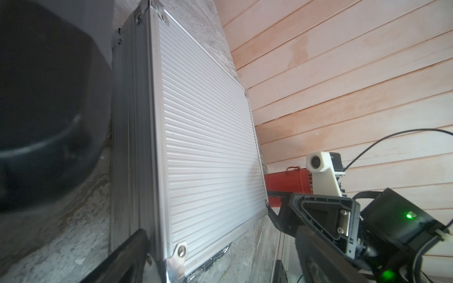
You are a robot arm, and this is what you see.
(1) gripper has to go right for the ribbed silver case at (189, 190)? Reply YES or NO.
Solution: NO
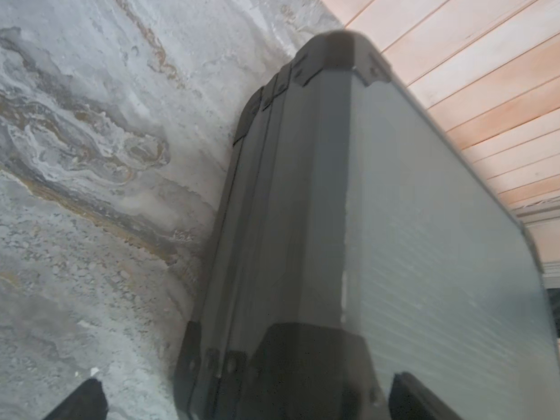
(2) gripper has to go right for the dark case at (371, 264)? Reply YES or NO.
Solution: YES
